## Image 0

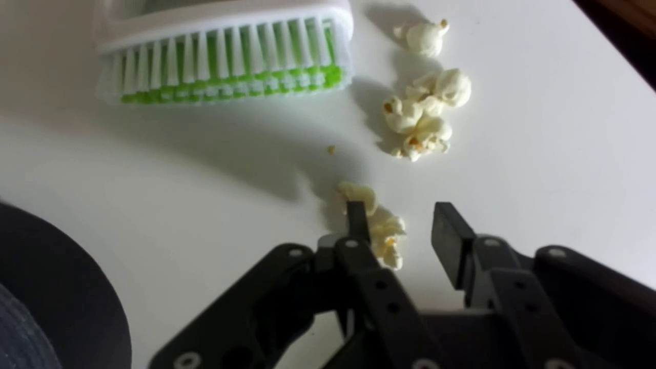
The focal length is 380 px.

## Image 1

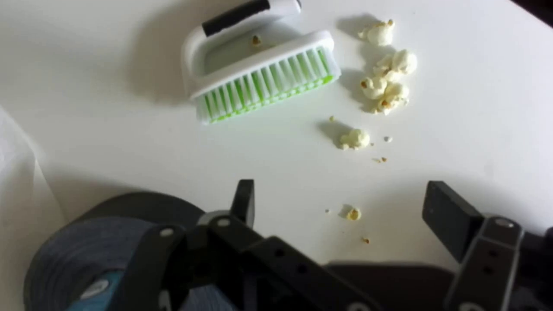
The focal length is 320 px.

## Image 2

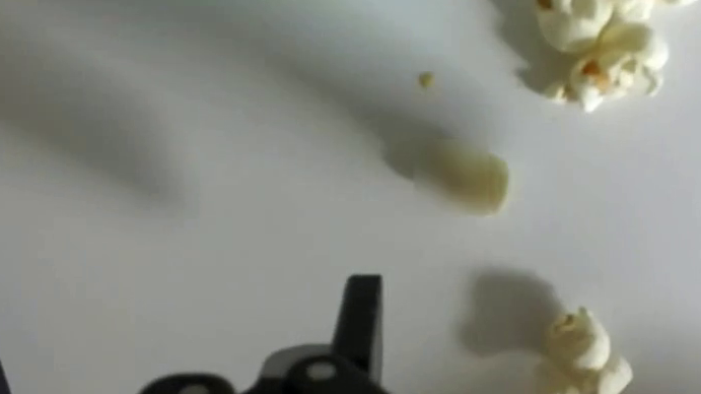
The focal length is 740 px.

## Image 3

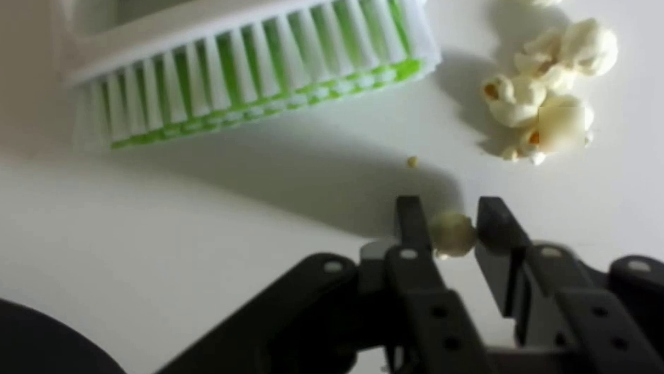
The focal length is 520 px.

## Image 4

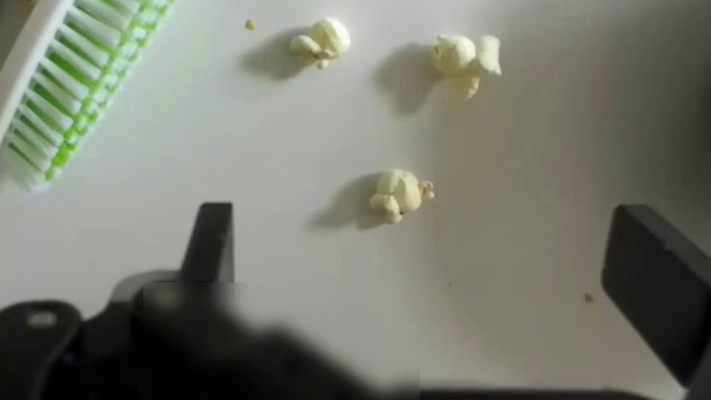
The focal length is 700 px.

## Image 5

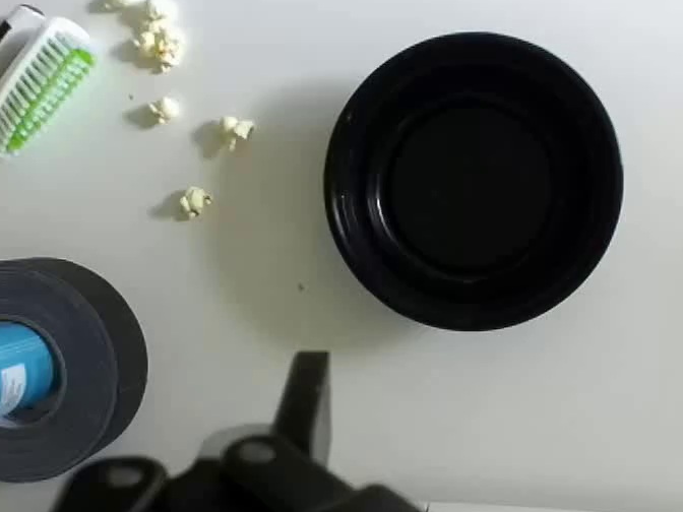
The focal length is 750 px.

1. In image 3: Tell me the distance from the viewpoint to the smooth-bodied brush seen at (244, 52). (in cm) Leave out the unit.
13.2
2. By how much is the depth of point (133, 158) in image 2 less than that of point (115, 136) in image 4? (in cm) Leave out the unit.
6.9
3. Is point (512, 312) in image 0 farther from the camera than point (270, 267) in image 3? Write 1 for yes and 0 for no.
0
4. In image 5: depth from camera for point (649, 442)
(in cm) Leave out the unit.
49.9
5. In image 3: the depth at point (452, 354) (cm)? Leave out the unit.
8.5
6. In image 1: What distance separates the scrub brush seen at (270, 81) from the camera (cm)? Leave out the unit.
20.2
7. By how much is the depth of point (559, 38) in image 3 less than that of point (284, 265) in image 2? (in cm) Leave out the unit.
3.4
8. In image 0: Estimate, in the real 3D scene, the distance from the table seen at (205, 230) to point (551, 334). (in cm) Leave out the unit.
15.3
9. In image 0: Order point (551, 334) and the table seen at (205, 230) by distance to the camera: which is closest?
point (551, 334)
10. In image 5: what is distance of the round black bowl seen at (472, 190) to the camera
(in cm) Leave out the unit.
50.4
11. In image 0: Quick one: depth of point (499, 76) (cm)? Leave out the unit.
18.2
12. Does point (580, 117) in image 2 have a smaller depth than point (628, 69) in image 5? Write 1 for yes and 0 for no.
1
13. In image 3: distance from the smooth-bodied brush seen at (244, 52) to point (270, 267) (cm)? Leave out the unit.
7.9
